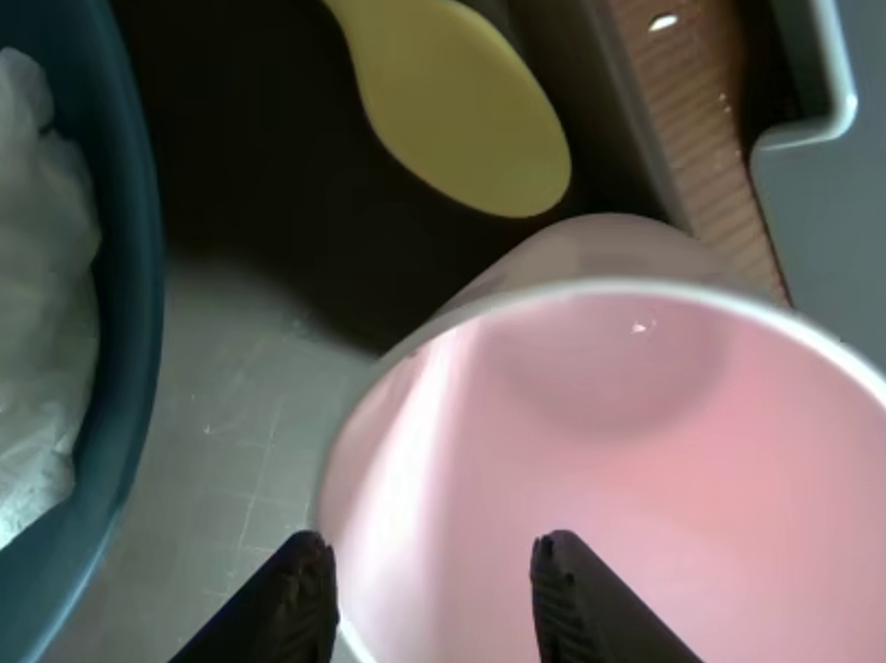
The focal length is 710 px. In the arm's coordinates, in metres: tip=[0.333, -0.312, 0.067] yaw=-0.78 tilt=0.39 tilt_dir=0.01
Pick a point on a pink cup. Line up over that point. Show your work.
Pink cup: pixel (612, 404)
Going straight down, the gripper lands at: (397, 526)
Gap right in the picture: about 0.051 m
Gap up in the picture: about 0.007 m
Picture right, in the arm's axes = (cos(yaw), sin(yaw)) = (cos(-0.78), sin(-0.78)) = (0.711, -0.703)
Picture up, in the arm's axes = (-sin(yaw), cos(yaw)) = (0.703, 0.711)
Move = gap right * picture right + gap up * picture up = 0.051 * (0.711, -0.703) + 0.007 * (0.703, 0.711) = (0.041, -0.031) m
New position = tip + move = (0.333, -0.312) + (0.041, -0.031) = (0.374, -0.343) m
Distance to move = sqrt(0.041^2 + (-0.031)^2) = 0.051 m
Lined up before the move (within 0.02 m)? 0.051 >= 0.02, so no
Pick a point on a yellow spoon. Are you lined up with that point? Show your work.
Yellow spoon: pixel (461, 116)
Going straight down, the gripper lands at: (397, 526)
Gap right in the picture: about 0.025 m
Gap up in the picture: about 0.064 m
Picture right, in the arm's axes = (cos(yaw), sin(yaw)) = (cos(-0.78), sin(-0.78)) = (0.711, -0.703)
Picture up, in the arm's axes = (-sin(yaw), cos(yaw)) = (0.703, 0.711)
Move = gap right * picture right + gap up * picture up = 0.025 * (0.711, -0.703) + 0.064 * (0.703, 0.711) = (0.063, 0.028) m
New position = tip + move = (0.333, -0.312) + (0.063, 0.028) = (0.396, -0.284) m
Distance to move = sqrt(0.063^2 + 0.028^2) = 0.069 m
Lined up (within 0.02 m)? 0.069 >= 0.02, so no
